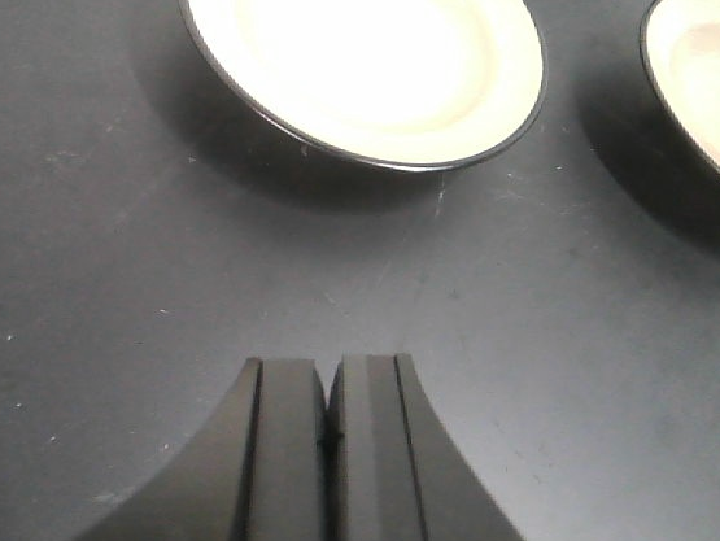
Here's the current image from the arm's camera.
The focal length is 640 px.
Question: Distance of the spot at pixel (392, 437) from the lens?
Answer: About 93 mm from the camera.

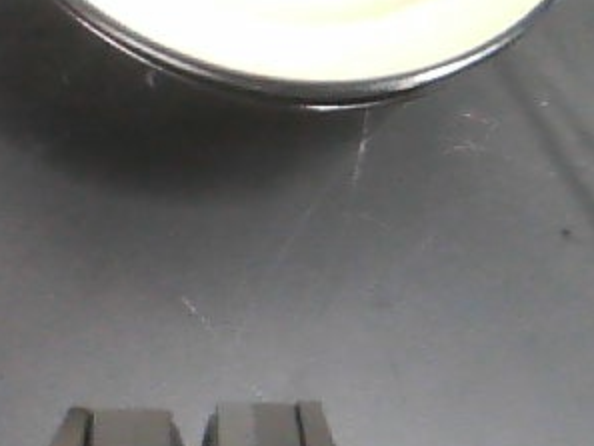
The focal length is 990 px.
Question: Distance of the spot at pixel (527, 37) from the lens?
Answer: About 463 mm from the camera.

